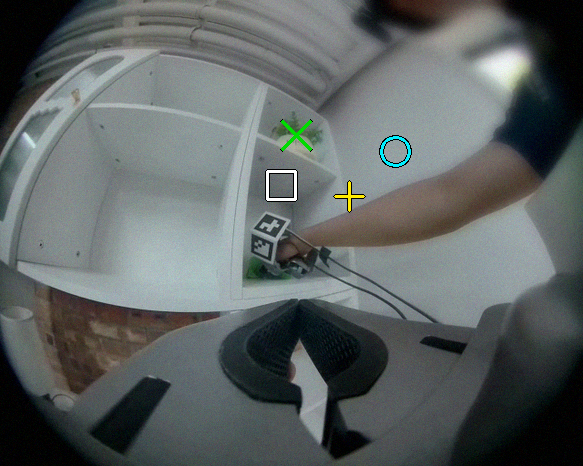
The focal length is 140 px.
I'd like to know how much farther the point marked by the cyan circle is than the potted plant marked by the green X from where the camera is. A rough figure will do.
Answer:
It's 20 cm farther away.
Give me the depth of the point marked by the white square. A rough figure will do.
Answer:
42 cm, roughly.
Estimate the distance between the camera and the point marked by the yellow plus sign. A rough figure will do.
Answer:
It's roughly 74 cm from the lens.
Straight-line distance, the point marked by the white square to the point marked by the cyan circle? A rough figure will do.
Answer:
About 60 cm apart.
